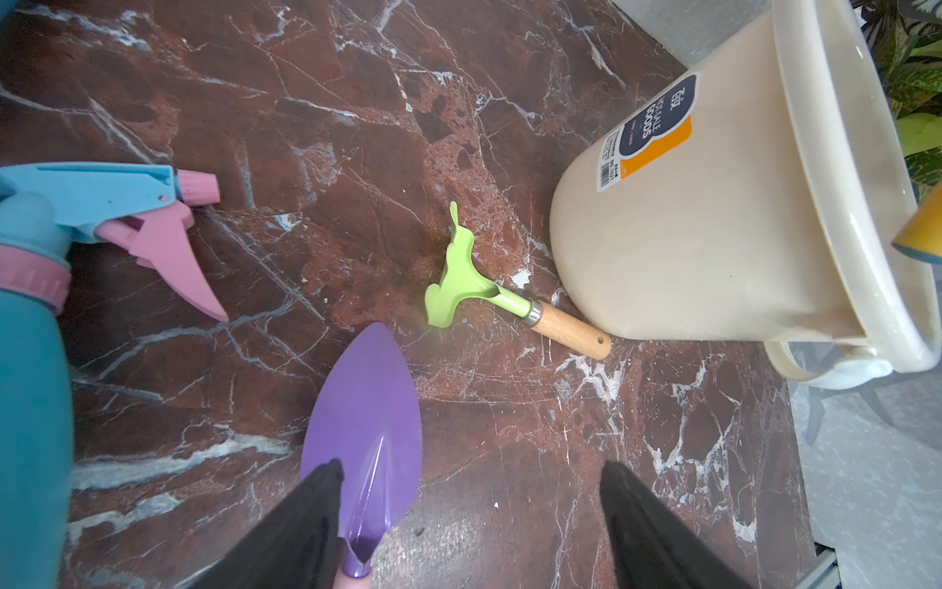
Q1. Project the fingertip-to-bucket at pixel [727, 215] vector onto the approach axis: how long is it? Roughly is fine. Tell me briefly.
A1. That'd be 4 inches.

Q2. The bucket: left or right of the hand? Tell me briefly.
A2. Pretty sure it's right.

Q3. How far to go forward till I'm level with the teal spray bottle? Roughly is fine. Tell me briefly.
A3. 3 inches more.

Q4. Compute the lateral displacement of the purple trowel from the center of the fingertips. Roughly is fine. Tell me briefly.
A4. Roughly 2 inches left for the purple trowel.

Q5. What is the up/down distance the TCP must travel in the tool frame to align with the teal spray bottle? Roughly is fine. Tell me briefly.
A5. 2 inches up in the tool frame.

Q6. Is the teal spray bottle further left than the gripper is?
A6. yes

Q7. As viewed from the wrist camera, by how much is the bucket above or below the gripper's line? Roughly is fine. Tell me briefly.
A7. About 2 inches up.

